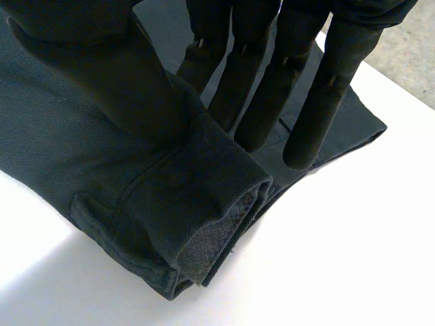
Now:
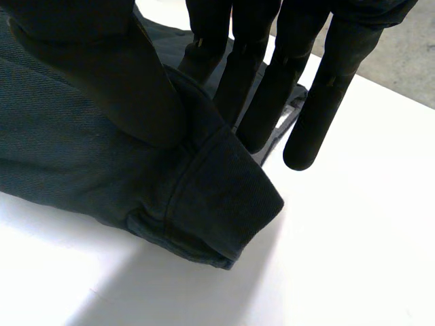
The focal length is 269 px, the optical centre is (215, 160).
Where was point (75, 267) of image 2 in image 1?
out of view
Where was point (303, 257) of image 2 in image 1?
[255, 276]
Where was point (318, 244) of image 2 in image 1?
[279, 262]
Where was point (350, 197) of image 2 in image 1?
[336, 211]
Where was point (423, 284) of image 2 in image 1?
out of view
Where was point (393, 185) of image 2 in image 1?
[392, 206]
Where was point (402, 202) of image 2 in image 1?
[398, 228]
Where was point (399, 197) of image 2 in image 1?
[396, 221]
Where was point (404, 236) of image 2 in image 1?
[389, 268]
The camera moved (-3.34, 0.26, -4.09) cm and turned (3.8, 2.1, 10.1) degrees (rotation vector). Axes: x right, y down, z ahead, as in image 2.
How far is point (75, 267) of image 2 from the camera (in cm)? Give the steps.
Same point in image 1: out of view, so can't triangulate
Depth ≈ 15.2 cm
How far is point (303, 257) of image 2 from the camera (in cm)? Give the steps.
Same point in image 1: (255, 276)
Lens distortion: small
With the camera's turn undone = (255, 276) rotated by (-3.8, -2.1, -10.1) degrees = (268, 289)
Disparity in x = 268 - 303 = -35 px
Pixels from centre = 268 - 215 = 53 px
Depth = (focal length * move right - pixels from centre * move ahead) / disparity = (269 * (-3.34) - 53 * (-4.09)) / (-35) = (-898.46 - (-216.77)) / (-35) = -681.69 / (-35) = 19.5 cm
